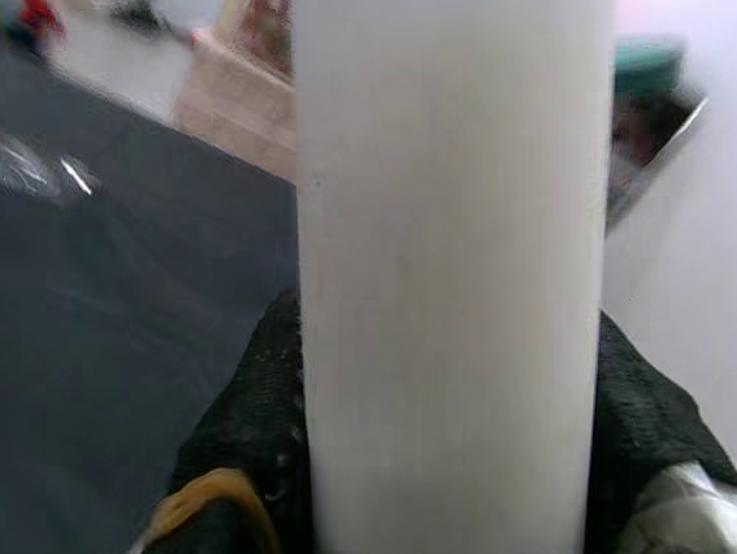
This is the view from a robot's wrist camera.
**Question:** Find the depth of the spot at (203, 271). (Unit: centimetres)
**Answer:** 40.2 centimetres

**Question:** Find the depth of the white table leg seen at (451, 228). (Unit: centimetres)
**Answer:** 5.2 centimetres

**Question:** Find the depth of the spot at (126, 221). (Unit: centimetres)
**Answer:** 40.2 centimetres

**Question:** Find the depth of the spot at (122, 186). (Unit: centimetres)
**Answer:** 43.2 centimetres

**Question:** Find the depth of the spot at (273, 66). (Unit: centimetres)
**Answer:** 93.1 centimetres

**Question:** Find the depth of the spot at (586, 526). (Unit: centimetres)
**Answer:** 6.1 centimetres

